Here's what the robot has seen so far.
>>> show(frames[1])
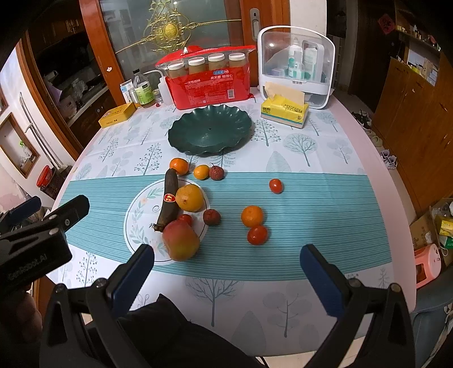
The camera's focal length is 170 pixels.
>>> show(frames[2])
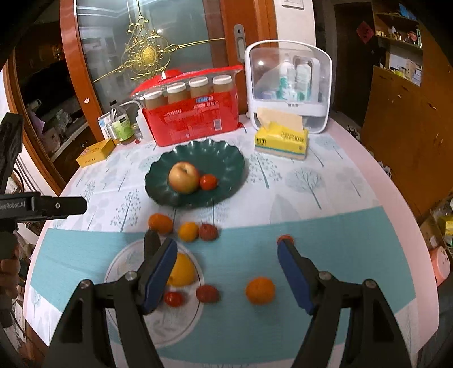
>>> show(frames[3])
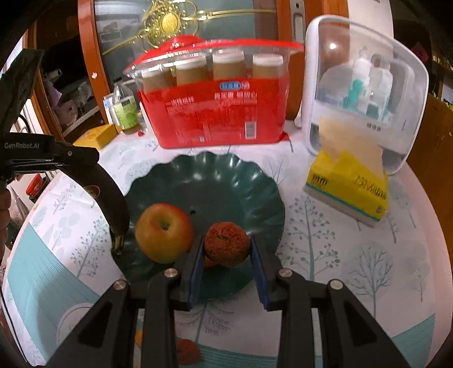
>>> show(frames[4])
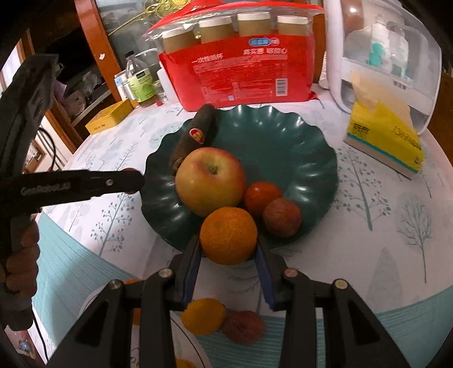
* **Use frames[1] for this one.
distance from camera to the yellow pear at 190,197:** 31.2 centimetres
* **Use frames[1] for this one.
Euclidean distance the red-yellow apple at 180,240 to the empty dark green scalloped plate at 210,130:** 34.5 centimetres
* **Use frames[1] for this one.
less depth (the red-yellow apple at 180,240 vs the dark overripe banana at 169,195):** the red-yellow apple
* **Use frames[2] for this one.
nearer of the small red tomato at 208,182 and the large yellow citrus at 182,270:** the large yellow citrus
